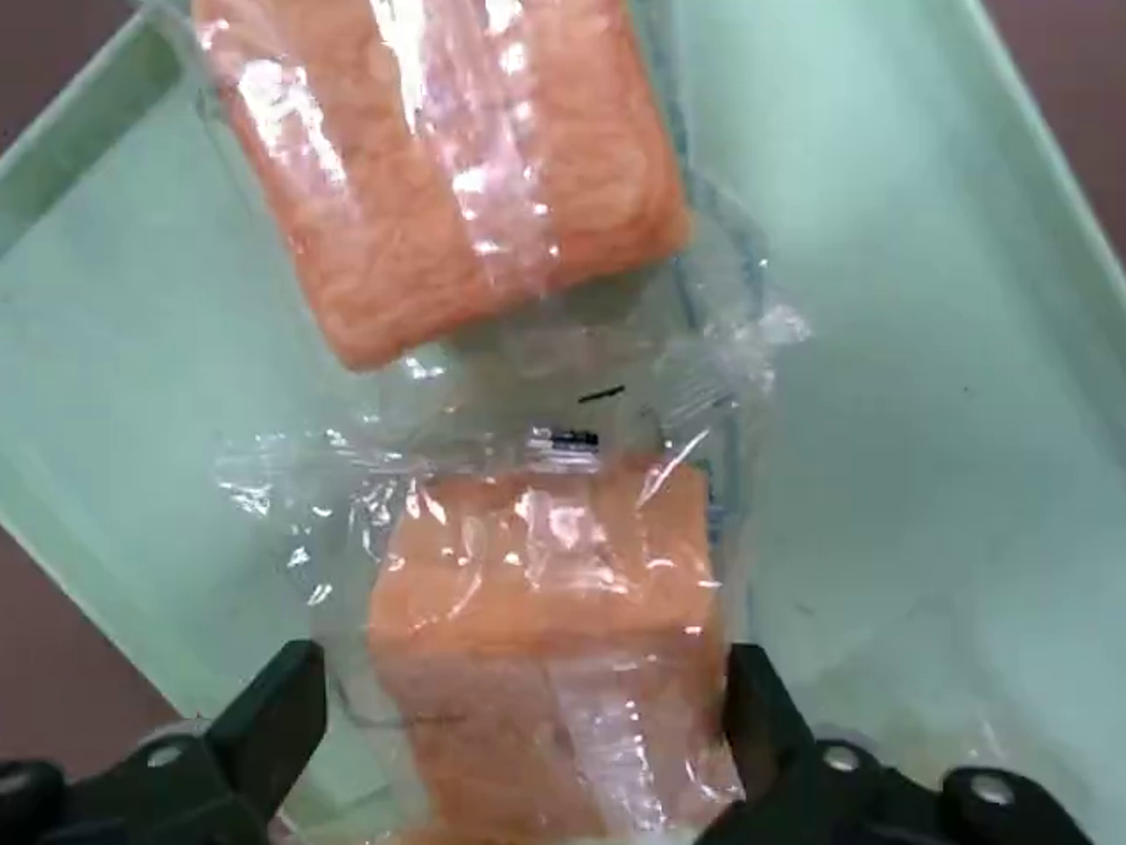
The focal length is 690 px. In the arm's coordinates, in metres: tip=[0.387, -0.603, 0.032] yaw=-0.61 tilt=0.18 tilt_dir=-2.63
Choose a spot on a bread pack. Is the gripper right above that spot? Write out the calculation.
Bread pack: at (548, 652)
Spot straight below the gripper: (529, 653)
Error right in the picture ≈ 0.007 m
Error up in the picture ≈ 0.020 m
Picture right, in the arm's axes = (cos(yaw), sin(yaw)) = (cos(-0.61), sin(-0.61)) = (0.820, -0.573)
Picture up, in the arm's axes = (-sin(yaw), cos(yaw)) = (0.573, 0.820)
Move = error right × picture right + error up × picture up = 0.007 × (0.820, -0.573) + 0.020 × (0.573, 0.820) = (0.017, 0.012) m
Target = tip + move = (0.387, -0.603) + (0.017, 0.012) = (0.404, -0.591) m
Length of the move = √(0.017² + 0.012²) = 0.021 m
Lined up (within 0.02 m)? 0.021 ≥ 0.02, so no
